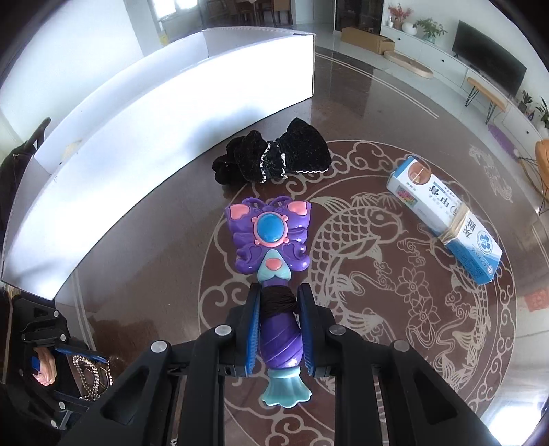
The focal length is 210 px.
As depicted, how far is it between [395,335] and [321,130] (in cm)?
22.1

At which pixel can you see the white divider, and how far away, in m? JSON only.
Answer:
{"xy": [154, 112], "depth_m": 0.142}

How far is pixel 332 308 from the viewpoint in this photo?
14.5 centimetres

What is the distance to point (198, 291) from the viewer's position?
15.6 cm

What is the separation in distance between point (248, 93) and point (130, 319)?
0.26 metres

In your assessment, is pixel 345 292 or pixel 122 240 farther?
pixel 122 240

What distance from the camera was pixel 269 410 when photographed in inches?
4.55

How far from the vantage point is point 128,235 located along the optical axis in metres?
0.18

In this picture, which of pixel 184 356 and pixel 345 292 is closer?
pixel 184 356

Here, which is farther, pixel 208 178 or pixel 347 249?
pixel 208 178

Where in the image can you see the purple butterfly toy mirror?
[271, 236]

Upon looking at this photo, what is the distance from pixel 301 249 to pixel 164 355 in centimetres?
9.4

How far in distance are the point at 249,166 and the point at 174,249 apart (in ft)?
0.32

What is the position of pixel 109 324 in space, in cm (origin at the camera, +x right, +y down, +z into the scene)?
(-16.5, 8.7, 14.6)

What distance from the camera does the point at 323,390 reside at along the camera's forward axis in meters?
0.12

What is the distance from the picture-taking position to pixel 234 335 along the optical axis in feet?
0.25

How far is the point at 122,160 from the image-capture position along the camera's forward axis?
0.15 metres

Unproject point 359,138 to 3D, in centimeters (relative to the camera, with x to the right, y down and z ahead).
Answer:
(9.5, -11.3, 21.4)

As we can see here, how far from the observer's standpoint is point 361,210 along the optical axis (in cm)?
17.5

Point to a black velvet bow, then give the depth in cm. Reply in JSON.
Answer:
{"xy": [275, 161], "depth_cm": 16.4}
